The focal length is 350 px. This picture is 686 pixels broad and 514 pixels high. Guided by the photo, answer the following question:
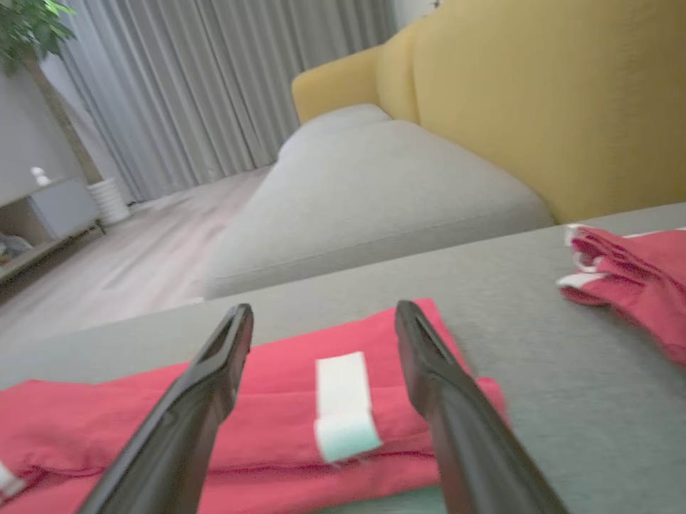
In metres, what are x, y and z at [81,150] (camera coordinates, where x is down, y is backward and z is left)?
(-0.885, -2.820, 2.163)

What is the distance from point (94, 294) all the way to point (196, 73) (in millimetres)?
2500

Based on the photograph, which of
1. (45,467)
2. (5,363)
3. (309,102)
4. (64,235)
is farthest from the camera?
(309,102)

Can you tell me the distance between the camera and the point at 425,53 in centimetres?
118.6

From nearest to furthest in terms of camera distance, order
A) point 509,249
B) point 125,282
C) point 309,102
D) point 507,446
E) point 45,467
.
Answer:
point 507,446 < point 45,467 < point 509,249 < point 125,282 < point 309,102

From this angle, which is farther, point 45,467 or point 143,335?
point 143,335

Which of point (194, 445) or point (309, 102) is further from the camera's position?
point (309, 102)

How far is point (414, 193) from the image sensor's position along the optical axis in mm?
569

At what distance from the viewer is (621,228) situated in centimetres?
32.9

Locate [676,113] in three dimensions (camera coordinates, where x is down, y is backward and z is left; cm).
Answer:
(-15.5, -40.1, -36.1)

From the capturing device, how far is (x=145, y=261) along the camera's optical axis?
6.004 ft

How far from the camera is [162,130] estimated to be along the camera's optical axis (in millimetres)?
3430

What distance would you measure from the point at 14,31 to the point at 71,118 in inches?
30.88

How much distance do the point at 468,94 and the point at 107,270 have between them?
191.1 centimetres

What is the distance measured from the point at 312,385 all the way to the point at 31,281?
8.952 ft

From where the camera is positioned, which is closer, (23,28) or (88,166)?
(23,28)

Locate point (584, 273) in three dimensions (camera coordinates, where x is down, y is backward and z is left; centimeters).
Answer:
(1.1, -22.8, -15.1)

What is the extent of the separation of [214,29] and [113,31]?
90.8cm

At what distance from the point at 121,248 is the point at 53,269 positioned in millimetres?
482

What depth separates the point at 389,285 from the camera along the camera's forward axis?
311 mm

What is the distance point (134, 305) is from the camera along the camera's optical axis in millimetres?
1344

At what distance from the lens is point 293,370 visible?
0.206m

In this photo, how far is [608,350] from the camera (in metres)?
0.191
